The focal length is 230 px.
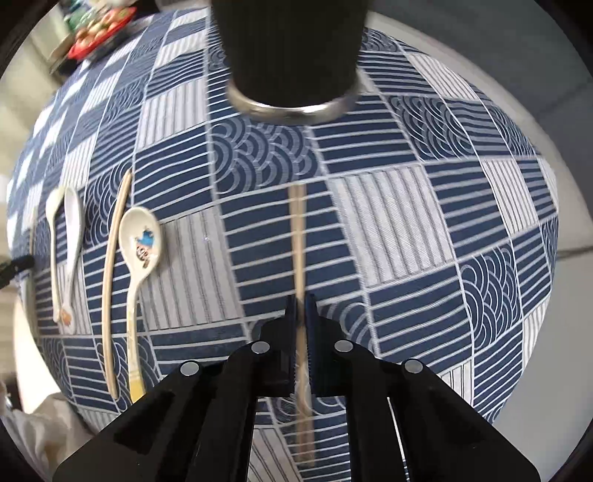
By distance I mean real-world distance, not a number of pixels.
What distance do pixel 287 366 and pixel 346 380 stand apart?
21mm

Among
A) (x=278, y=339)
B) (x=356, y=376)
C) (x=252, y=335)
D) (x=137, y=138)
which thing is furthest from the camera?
(x=137, y=138)

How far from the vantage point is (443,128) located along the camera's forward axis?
0.492ft

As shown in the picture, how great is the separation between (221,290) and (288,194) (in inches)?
2.87

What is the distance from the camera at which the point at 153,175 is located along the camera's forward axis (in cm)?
14.8

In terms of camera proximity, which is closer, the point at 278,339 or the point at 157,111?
the point at 278,339

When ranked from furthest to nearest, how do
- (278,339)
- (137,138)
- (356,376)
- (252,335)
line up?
1. (137,138)
2. (252,335)
3. (278,339)
4. (356,376)

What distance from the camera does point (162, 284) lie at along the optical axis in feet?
0.438

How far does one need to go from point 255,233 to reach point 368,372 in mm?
101

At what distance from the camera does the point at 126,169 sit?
0.497 ft

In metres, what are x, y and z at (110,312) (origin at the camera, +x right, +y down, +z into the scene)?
(-0.146, 0.052, 0.130)

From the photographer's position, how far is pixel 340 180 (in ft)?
0.466

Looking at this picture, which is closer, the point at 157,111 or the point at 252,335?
the point at 252,335

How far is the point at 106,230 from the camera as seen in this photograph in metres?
0.142

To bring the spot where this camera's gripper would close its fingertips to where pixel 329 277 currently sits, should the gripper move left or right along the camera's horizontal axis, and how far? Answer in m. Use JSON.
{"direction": "right", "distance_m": 0.019}

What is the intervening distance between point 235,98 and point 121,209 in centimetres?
12.9

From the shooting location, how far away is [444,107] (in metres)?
0.155

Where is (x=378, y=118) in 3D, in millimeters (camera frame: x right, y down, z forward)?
(66, -101, 151)

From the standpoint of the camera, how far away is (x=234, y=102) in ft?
0.507

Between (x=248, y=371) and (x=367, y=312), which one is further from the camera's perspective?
(x=367, y=312)

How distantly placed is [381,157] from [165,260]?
0.543 feet

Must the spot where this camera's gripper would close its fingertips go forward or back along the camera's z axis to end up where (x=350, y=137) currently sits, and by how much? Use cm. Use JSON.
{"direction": "forward", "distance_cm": 1.9}

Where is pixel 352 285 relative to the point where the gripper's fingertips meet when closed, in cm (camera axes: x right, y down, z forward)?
(3.2, -1.4, 0.1)

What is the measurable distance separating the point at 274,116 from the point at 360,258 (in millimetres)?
117

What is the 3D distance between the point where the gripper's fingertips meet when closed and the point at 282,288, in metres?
0.016

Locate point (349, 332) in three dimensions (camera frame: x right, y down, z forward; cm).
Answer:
(3.1, 5.0, 12.5)

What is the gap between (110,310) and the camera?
0.130m
